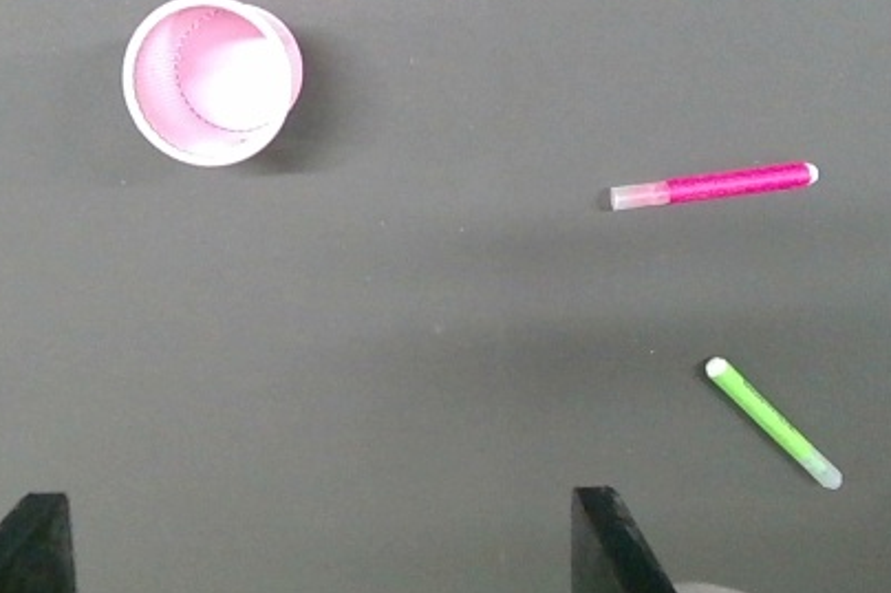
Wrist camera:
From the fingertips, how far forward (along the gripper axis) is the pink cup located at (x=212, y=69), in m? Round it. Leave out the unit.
0.39

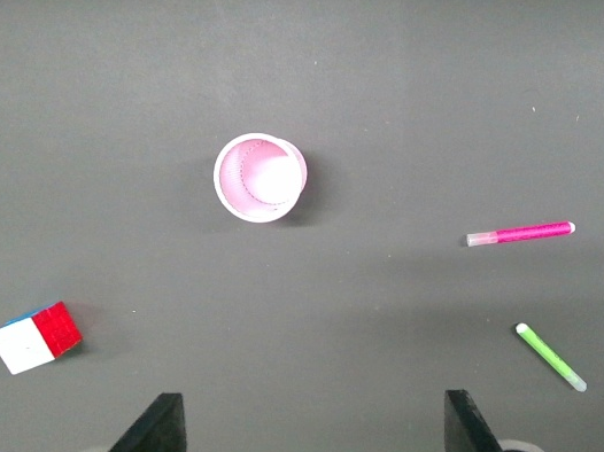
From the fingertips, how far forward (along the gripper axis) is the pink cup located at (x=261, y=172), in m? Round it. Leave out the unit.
0.39

